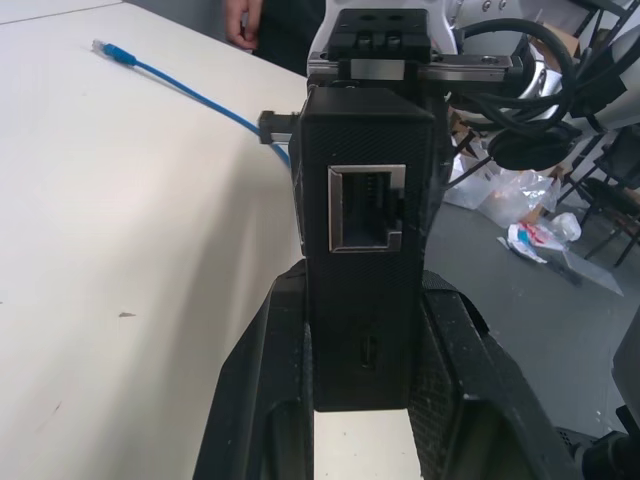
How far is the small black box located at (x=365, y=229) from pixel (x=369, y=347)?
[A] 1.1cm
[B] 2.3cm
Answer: B
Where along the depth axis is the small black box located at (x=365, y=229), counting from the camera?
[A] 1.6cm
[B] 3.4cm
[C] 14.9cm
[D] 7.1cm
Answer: D
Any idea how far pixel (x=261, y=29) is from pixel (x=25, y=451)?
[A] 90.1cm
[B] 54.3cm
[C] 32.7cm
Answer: A
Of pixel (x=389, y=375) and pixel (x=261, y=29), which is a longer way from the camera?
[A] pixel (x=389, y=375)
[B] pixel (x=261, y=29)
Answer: B
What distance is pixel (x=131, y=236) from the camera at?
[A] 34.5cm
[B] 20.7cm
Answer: B
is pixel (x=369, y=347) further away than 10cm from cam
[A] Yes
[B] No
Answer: B
